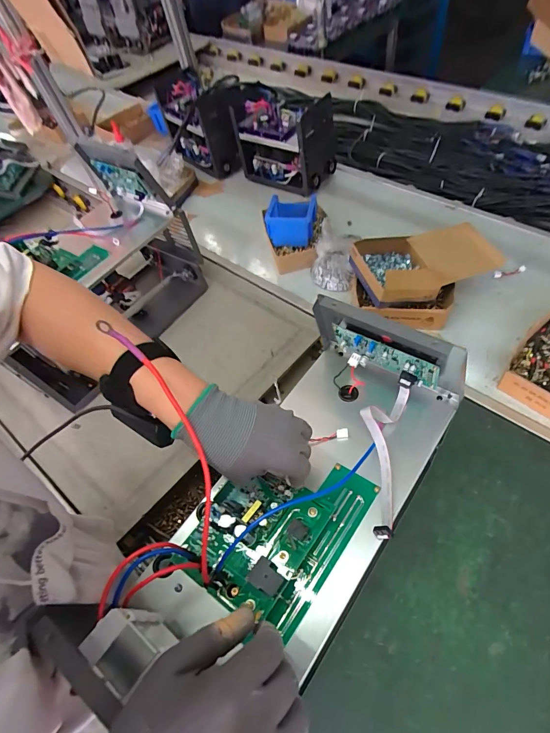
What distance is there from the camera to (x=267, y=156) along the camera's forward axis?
1.125 metres

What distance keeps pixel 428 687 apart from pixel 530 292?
77.6cm

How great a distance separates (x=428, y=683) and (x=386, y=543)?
17.9 cm

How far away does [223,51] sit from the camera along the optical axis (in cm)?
195.3

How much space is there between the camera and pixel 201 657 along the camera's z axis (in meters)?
0.212

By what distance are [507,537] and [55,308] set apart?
0.640m

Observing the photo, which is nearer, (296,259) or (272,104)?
(296,259)

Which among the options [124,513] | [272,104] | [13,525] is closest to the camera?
[13,525]

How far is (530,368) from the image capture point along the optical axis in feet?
2.062

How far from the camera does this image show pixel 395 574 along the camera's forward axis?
18.57 inches

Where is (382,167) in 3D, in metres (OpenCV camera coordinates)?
(0.372, -0.645, 1.288)

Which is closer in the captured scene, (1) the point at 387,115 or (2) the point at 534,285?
(2) the point at 534,285

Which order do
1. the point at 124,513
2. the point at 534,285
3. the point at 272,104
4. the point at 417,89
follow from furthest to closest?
the point at 417,89 → the point at 272,104 → the point at 534,285 → the point at 124,513

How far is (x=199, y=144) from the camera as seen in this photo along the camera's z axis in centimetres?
122.4

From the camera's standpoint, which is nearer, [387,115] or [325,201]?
[325,201]

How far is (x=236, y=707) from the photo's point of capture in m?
0.174

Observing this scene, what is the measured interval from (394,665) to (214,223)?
1.150 m

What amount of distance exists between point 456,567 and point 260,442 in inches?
15.72

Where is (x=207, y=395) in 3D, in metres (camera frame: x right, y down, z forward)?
(-0.058, 0.031, 0.338)

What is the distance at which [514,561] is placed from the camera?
0.460 meters

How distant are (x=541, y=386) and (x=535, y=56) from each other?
1610 millimetres

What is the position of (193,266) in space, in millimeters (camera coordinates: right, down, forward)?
(-184, -224, 933)

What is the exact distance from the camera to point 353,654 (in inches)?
16.79
